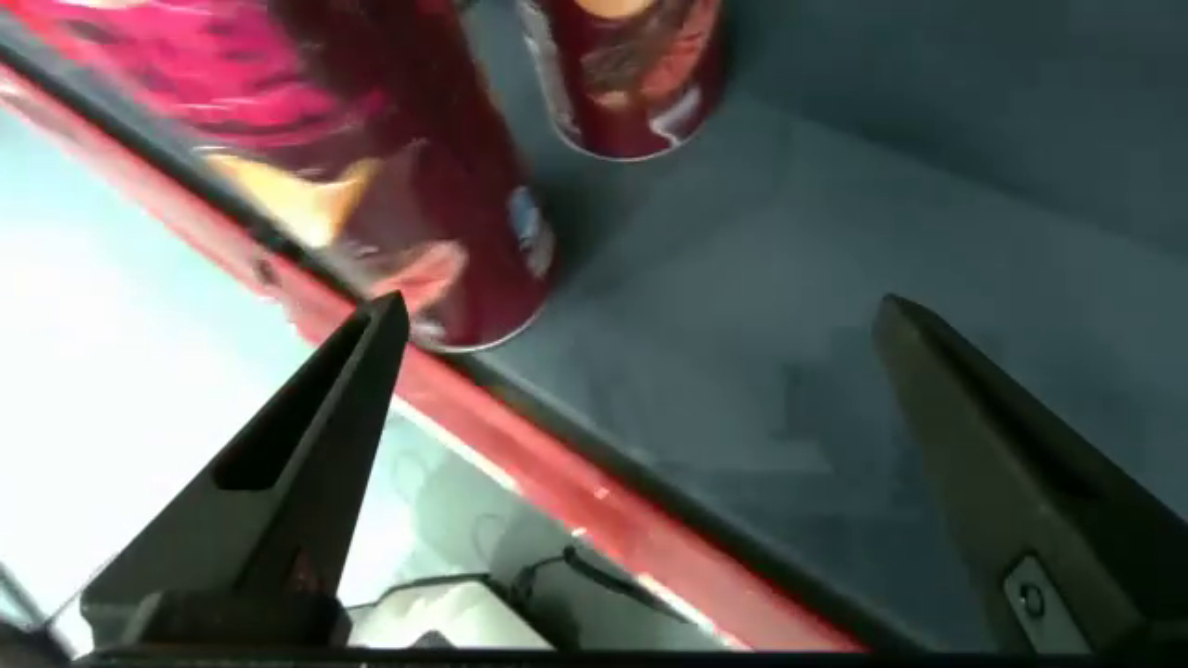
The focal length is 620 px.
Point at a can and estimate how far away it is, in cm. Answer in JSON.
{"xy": [624, 52], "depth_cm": 18.0}
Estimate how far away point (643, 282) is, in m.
0.210
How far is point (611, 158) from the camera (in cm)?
23.1
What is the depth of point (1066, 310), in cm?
18.3
